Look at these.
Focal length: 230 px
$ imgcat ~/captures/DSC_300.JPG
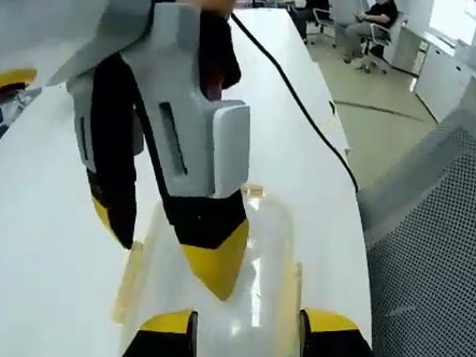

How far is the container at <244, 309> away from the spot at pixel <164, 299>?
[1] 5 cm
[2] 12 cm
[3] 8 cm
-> [3]
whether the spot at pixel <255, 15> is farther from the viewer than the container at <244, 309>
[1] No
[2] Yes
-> [2]
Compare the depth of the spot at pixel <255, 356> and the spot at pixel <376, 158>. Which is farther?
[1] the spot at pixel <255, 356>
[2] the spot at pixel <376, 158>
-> [2]
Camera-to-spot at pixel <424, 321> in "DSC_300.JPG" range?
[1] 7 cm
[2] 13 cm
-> [2]
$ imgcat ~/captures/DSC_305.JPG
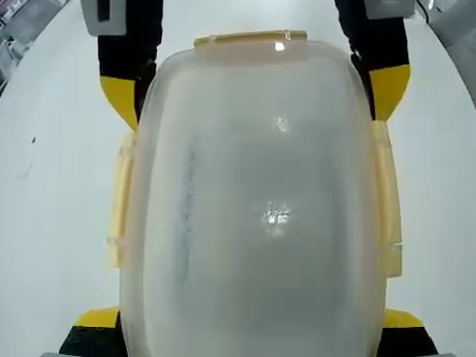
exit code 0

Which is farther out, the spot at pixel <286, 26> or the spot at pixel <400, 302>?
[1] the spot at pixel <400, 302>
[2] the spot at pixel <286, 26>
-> [2]
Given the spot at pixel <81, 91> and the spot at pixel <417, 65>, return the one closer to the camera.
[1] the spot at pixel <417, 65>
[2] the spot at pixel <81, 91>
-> [1]
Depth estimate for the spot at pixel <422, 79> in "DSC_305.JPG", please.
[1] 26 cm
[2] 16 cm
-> [2]
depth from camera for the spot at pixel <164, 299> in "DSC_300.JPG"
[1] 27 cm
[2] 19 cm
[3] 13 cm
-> [2]
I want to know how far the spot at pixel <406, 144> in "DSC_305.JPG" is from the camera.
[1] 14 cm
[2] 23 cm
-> [1]
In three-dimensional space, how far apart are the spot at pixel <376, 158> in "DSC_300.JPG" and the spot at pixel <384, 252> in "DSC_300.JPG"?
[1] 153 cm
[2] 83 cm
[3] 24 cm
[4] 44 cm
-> [1]
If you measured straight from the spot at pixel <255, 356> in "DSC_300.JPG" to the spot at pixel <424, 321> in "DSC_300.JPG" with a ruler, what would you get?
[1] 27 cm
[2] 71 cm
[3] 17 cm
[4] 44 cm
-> [3]
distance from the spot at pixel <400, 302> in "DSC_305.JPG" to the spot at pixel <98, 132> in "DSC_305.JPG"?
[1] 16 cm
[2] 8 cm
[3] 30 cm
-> [3]
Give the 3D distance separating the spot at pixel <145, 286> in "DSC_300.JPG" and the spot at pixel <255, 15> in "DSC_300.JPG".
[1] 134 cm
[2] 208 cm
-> [1]
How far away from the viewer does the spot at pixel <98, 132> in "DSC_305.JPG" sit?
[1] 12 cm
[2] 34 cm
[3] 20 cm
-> [3]
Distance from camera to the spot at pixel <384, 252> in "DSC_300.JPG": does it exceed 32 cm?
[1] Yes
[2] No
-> [2]
